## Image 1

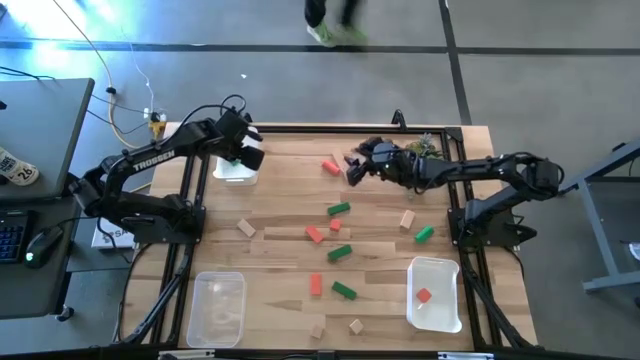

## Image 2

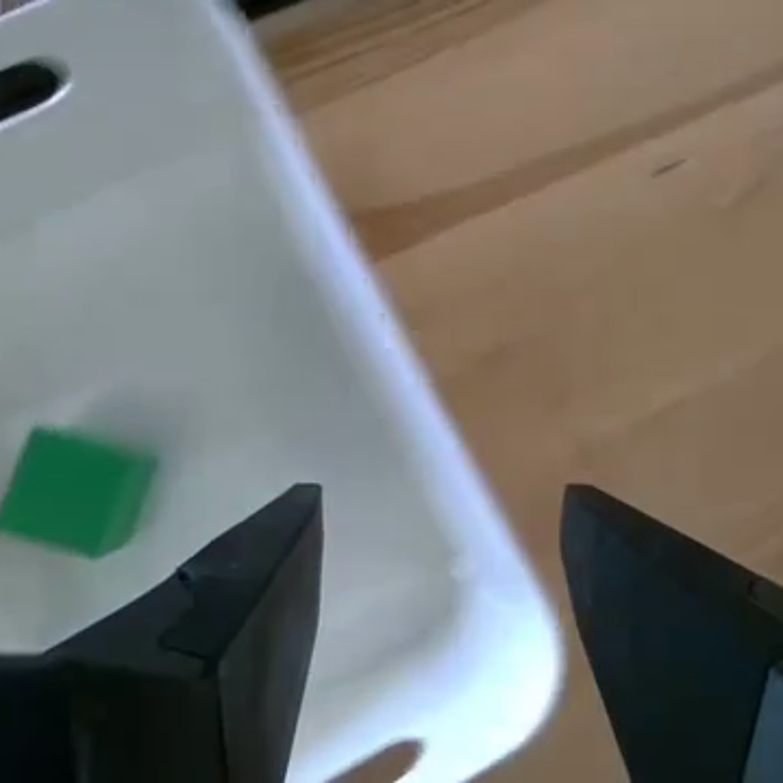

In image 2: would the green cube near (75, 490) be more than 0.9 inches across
yes

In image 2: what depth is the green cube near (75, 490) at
7.8 inches

